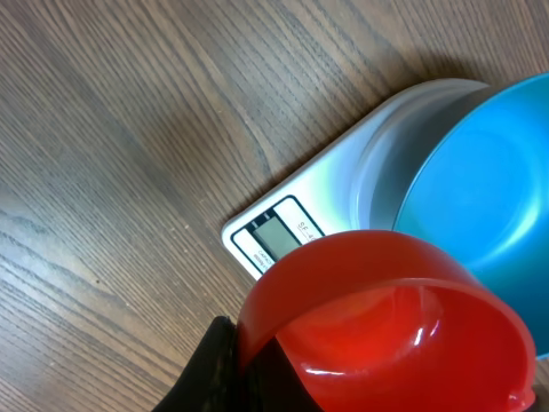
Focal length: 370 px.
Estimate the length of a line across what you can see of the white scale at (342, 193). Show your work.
Actual span ≈ 18.5 cm
Opposite edges: (249, 271), (487, 88)
Span in the image = √((487 - 249)² + (271 - 88)²) = 300 px
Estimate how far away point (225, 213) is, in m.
0.277
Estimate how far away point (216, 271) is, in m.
0.291
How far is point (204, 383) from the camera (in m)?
0.062
